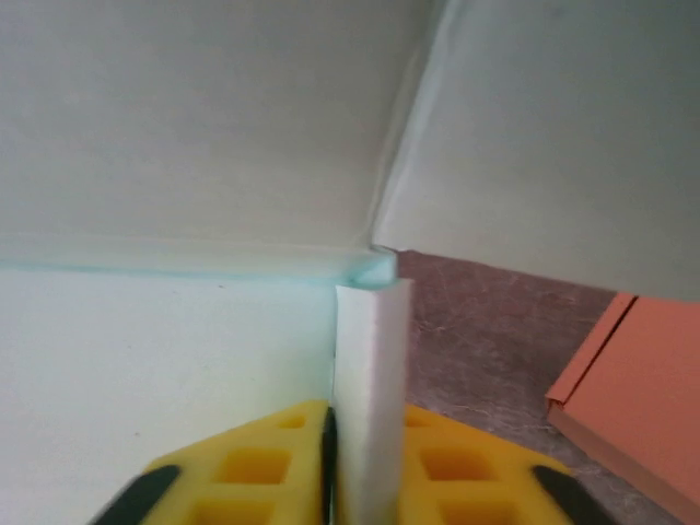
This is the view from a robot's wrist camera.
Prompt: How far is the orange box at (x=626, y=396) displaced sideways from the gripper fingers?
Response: right 10.3 cm

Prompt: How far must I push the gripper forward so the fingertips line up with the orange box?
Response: ~5.4 cm

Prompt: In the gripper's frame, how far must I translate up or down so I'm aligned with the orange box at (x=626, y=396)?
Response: down 4.5 cm

